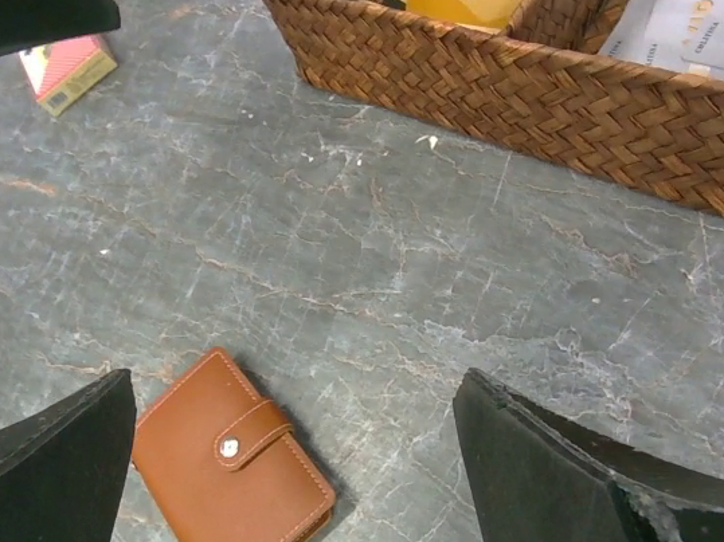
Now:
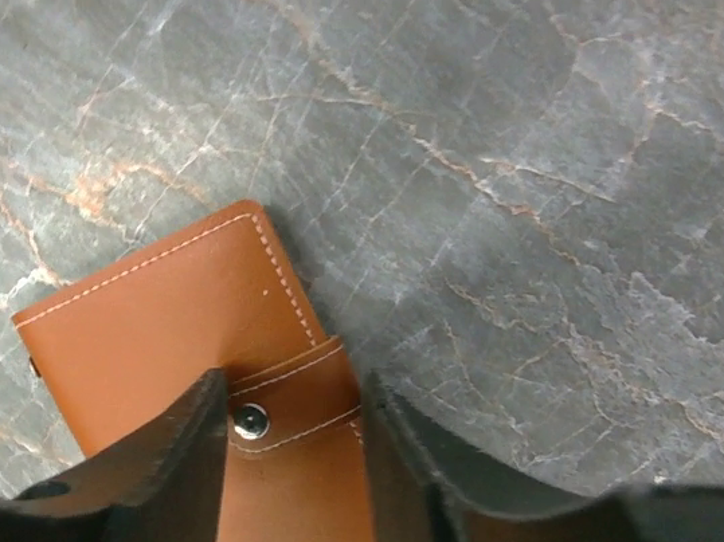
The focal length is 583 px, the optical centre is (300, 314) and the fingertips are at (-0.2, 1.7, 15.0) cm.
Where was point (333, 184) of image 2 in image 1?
[270, 330]
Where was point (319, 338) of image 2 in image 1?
[259, 400]
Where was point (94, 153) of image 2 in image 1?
[167, 352]
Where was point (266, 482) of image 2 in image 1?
[241, 483]
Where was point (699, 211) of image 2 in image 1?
[443, 282]
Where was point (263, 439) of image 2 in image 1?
[236, 455]
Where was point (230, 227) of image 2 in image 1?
[210, 360]
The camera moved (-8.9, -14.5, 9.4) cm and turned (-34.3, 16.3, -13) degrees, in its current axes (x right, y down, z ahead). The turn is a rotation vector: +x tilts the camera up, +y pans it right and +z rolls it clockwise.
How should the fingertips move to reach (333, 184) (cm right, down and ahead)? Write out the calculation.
In image 1: (270, 330)
Lens distortion: small
Corrected for the turn = (270, 330) rotated by (34.3, -16.3, 13) degrees = (113, -106)
Shift in y = -106 − 184 = -290 px
Pixels from centre = -106 − 314 = -420 px
Depth = (focal length × move down − pixels from centre × move ahead) ÷ shift = (583 × (-14.5) − (-420) × 9.4) ÷ (-290) = (-8453.5 − (-3948)) ÷ (-290) = -4505.5 ÷ (-290) = 15.5 cm
Right of the camera = (x − centre x) × depth ÷ focal length = (333 − 300) × 15.5 ÷ 583 = 0.9 cm
Down from the camera = (y − centre y) × depth ÷ focal length = (184 − 314) × 15.5 ÷ 583 = -3.5 cm
From the fingertips = (right, down, depth) − fingertips = (0.9, -3.5, 15.5) − (-0.2, 1.7, 15.0) = (1.1, -5.2, 0.5) cm
If I closed now, would that point be between the fingertips? no
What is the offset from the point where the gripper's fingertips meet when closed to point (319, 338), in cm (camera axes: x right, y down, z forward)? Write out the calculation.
In image 1: (259, 400)
Lens distortion: small
Corrected for the turn = (259, 400) rotated by (34.3, -16.3, 13) degrees = (89, -13)
Shift in y = -13 − 338 = -351 px
Pixels from centre = -13 − 314 = -327 px
Depth = (focal length × move down − pixels from centre × move ahead) ÷ shift = (583 × (-14.5) − (-327) × 9.4) ÷ (-351) = (-8453.5 − (-3073.8)) ÷ (-351) = -5379.7 ÷ (-351) = 15.3 cm
Right of the camera = (x − centre x) × depth ÷ focal length = (319 − 300) × 15.3 ÷ 583 = 0.5 cm
Down from the camera = (y − centre y) × depth ÷ focal length = (338 − 314) × 15.3 ÷ 583 = 0.6 cm
From the fingertips = (right, down, depth) − fingertips = (0.5, 0.6, 15.3) − (-0.2, 1.7, 15.0) = (0.7, -1.1, 0.3) cm
If I closed now, would that point be between the fingertips? maybe
